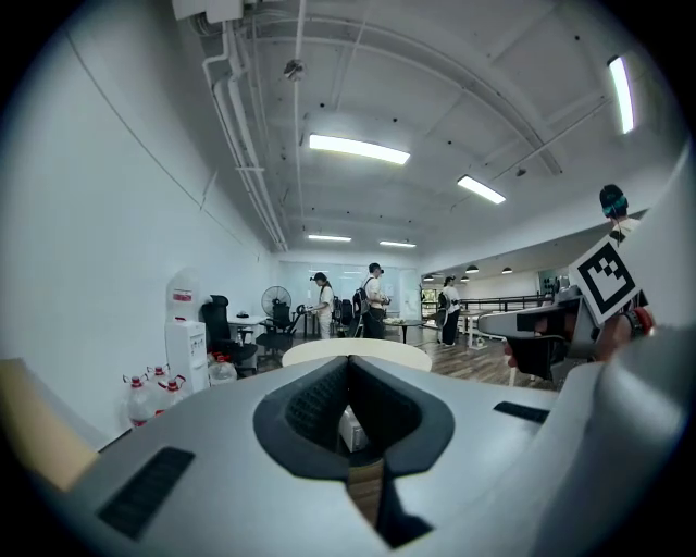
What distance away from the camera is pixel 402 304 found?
5814mm

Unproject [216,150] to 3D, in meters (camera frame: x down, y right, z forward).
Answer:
(-1.768, -1.834, 1.626)

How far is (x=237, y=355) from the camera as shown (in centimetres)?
173.3

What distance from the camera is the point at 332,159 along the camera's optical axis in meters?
2.961

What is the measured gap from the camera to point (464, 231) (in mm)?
4850

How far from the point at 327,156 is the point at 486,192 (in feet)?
10.170

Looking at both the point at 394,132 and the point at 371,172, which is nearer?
the point at 394,132

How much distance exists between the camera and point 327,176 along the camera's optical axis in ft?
11.472

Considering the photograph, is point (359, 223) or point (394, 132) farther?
point (359, 223)

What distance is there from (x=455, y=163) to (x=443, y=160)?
0.985 feet

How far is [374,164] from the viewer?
3094mm

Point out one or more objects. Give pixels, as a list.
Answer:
- white box [349, 431]

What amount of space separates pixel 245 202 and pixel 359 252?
406.2cm

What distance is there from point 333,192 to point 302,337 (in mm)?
4385

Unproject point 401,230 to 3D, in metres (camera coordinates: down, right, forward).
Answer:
(-1.798, 2.088, 6.126)

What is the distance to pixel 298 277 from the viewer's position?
5530 millimetres

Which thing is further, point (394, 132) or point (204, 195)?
point (394, 132)

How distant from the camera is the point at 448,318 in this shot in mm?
3791
